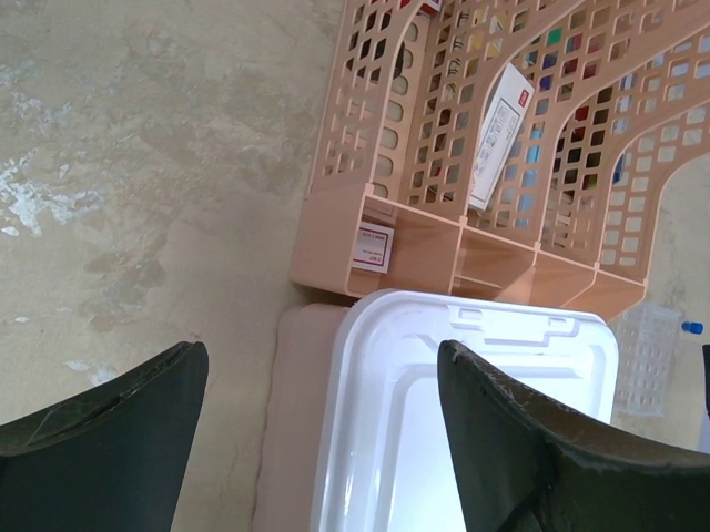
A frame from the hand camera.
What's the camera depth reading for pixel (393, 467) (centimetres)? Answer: 23.1 centimetres
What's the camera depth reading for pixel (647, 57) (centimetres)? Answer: 32.6 centimetres
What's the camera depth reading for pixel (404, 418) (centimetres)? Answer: 23.3 centimetres
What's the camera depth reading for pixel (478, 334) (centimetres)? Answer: 25.6 centimetres
